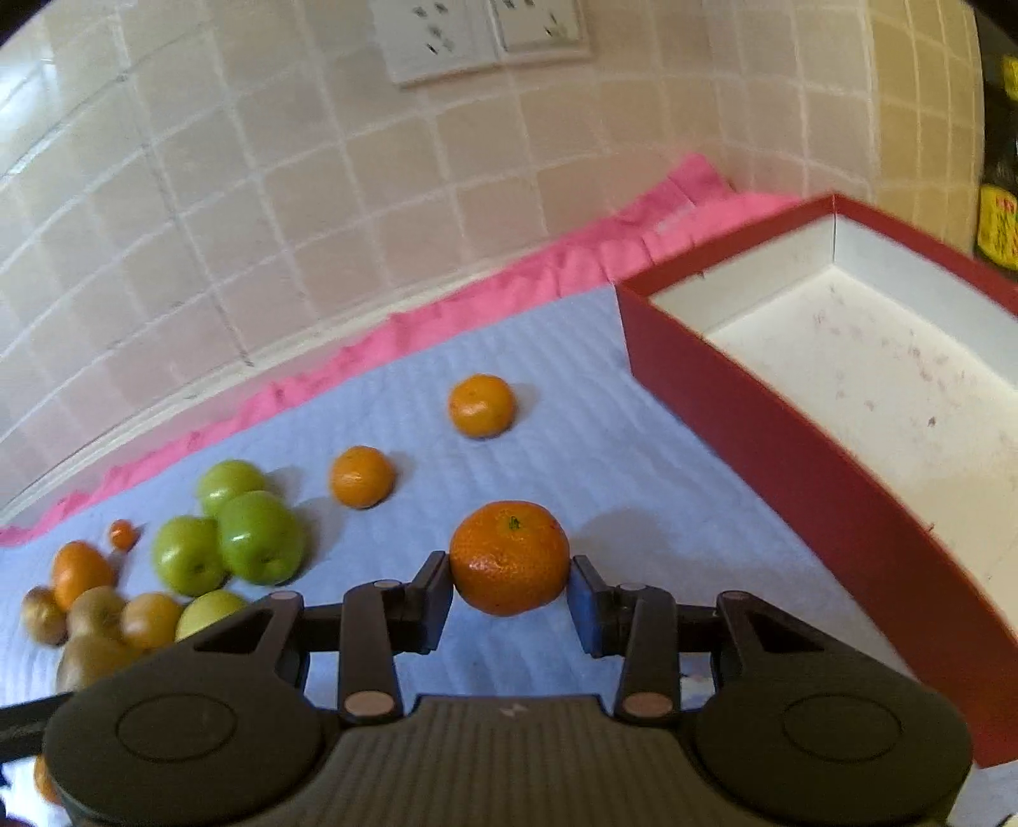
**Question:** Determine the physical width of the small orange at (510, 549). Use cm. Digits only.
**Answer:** 3.4

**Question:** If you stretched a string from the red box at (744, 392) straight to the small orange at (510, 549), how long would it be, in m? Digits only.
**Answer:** 0.122

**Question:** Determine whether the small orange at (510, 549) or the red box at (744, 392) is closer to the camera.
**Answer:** small orange

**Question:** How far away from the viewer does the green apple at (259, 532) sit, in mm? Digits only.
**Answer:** 217

